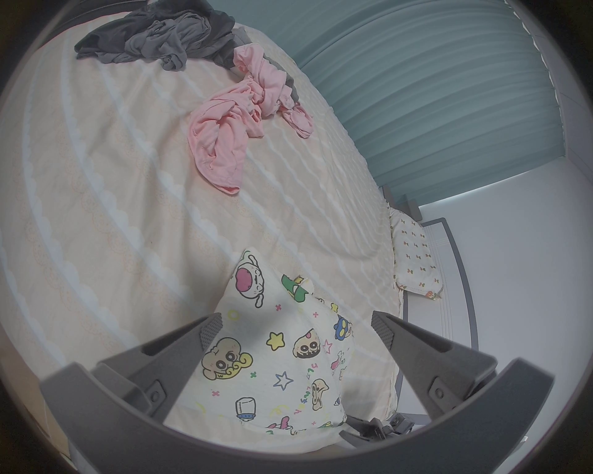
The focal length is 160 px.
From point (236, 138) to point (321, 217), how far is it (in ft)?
0.789

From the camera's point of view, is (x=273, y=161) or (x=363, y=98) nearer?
(x=273, y=161)

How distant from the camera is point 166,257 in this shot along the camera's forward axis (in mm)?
139

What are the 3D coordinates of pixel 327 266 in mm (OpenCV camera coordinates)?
(68, 63, 338)

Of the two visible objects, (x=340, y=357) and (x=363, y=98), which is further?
(x=363, y=98)

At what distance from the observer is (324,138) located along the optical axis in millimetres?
548

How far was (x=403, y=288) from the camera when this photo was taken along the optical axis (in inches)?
32.16

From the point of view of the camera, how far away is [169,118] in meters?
0.158

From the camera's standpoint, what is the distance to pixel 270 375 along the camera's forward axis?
0.458 feet

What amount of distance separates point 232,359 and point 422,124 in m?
1.657

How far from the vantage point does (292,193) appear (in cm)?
31.6

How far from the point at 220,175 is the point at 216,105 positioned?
0.378 ft

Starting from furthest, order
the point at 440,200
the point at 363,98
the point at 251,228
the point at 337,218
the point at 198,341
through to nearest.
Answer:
the point at 440,200 > the point at 363,98 > the point at 337,218 > the point at 251,228 > the point at 198,341

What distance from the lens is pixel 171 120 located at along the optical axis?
0.525 ft

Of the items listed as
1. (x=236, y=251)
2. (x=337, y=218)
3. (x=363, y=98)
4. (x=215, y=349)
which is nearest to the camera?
(x=215, y=349)

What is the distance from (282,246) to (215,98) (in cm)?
26.9

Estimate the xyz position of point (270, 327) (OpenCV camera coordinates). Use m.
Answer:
(-0.028, 0.099, 0.160)

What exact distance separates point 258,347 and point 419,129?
5.330 ft

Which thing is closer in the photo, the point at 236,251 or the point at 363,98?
the point at 236,251

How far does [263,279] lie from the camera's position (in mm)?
182

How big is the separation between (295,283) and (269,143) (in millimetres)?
283

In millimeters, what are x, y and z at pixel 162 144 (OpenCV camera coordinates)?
(-172, -119, 151)

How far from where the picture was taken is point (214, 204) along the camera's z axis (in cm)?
19.7
